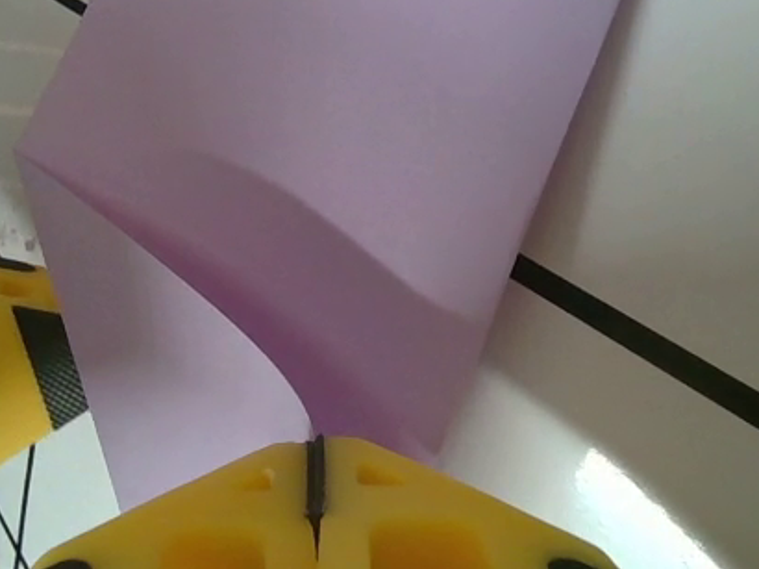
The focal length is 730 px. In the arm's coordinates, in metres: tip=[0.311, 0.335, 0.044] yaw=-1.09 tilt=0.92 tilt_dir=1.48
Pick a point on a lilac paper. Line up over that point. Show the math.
Lilac paper: at (311, 95)
Going straight down, the gripper lands at: (468, 429)
Error right in the picture ≈ -0.024 m
Error up in the picture ≈ 0.054 m
Picture right, in the arm's axes = (cos(yaw), sin(yaw)) = (cos(-1.09), sin(-1.09)) = (0.462, -0.887)
Picture up, in the arm's axes = (-sin(yaw), cos(yaw)) = (0.887, 0.462)
Move = error right * picture right + error up * picture up = -0.024 * (0.462, -0.887) + 0.054 * (0.887, 0.462) = (0.037, 0.046) m
Target = tip + move = (0.311, 0.335) + (0.037, 0.046) = (0.348, 0.381) m
Length of the move = sqrt(0.037^2 + 0.046^2) = 0.059 m
Lined up already (within 0.02 m)? 0.059 >= 0.02, so no
